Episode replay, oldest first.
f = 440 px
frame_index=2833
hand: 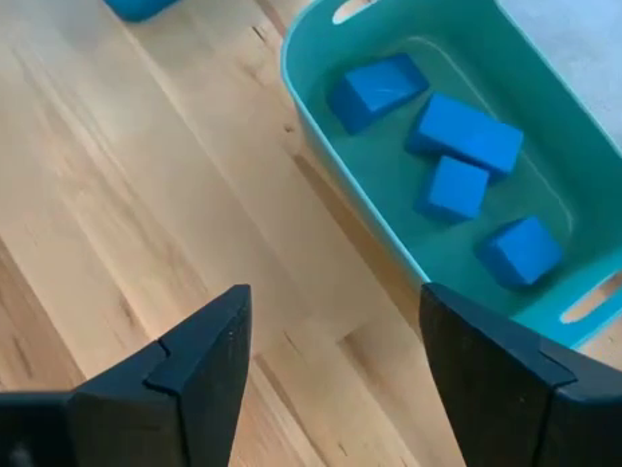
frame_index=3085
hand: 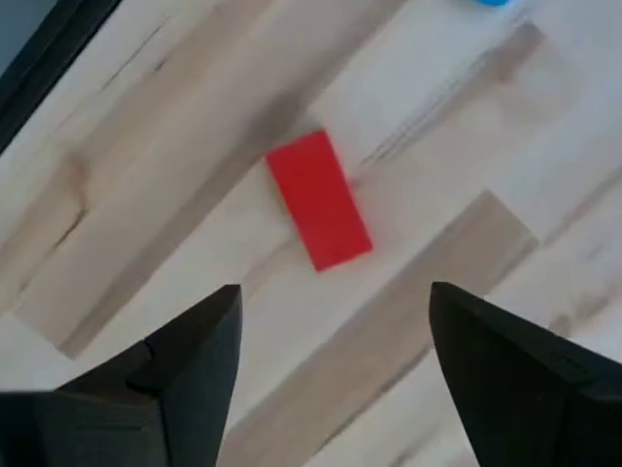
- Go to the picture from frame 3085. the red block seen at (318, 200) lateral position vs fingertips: Left 0.2 centimetres
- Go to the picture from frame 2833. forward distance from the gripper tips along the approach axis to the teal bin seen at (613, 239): 13.6 centimetres
